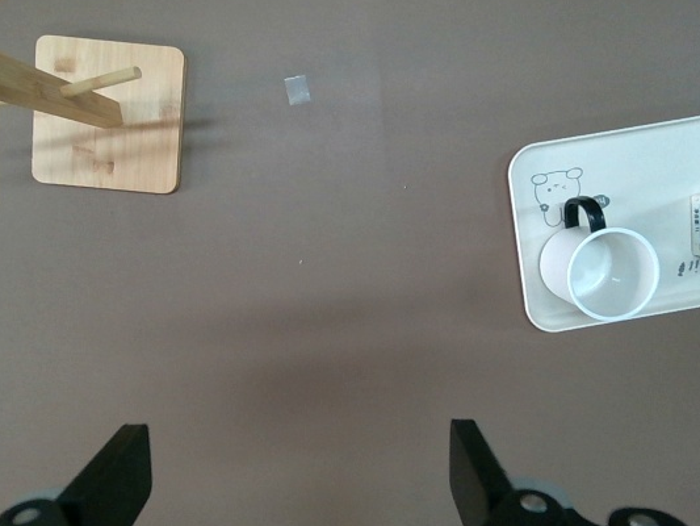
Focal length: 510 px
- the cup depth estimate: 0.591 m
- distance between the cup @ (603, 268) and the black handle @ (591, 208): 0.112 m
- distance from camera to the tray @ (641, 170): 0.578 m
- width of the cup in scene: 0.115 m
